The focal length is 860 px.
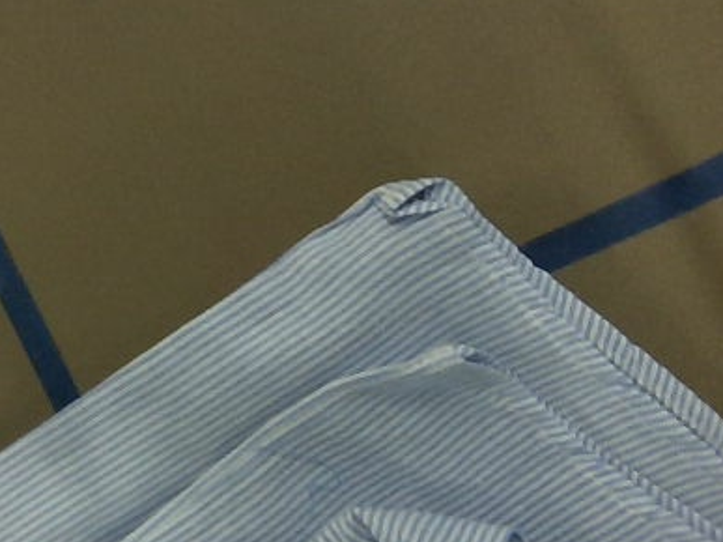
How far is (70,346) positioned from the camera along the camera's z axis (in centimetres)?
23.9

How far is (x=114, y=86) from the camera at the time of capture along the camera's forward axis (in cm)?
23.4

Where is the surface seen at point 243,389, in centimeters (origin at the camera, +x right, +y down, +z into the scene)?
(-3.1, 3.2, 22.8)

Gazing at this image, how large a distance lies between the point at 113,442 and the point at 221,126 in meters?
0.092

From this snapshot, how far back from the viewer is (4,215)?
23.9 centimetres

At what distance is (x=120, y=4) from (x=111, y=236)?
0.064 metres

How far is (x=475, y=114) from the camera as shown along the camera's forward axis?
22.6 cm

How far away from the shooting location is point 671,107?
221mm

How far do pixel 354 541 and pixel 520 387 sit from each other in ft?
0.197

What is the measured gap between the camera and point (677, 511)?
0.217 meters

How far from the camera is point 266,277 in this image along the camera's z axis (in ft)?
0.743

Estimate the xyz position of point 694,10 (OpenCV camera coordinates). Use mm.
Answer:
(80, -63, 219)

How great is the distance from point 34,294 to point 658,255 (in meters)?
0.168

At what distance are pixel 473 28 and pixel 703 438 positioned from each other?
0.115 meters

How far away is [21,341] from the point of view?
0.241 meters

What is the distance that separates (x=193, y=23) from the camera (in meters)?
0.230

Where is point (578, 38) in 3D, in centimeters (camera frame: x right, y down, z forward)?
(5.3, -5.8, 22.2)

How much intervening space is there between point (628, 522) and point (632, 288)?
57 millimetres
